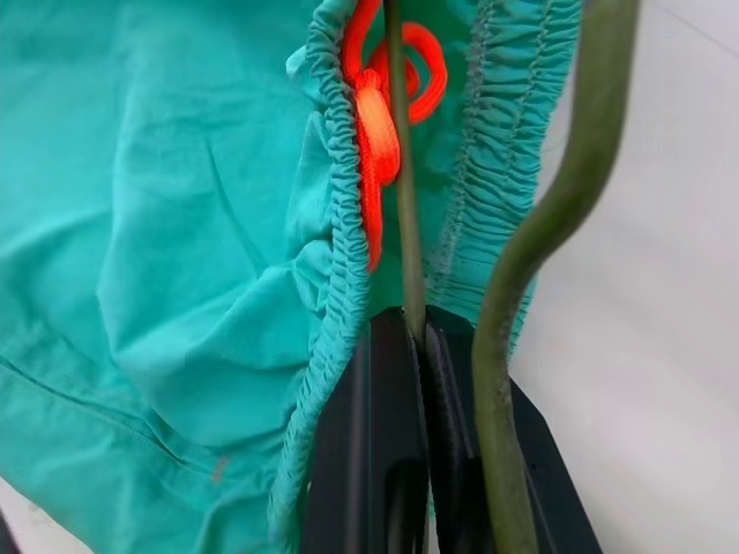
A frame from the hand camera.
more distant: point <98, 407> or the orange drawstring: Point <98, 407>.
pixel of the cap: No cap in view.
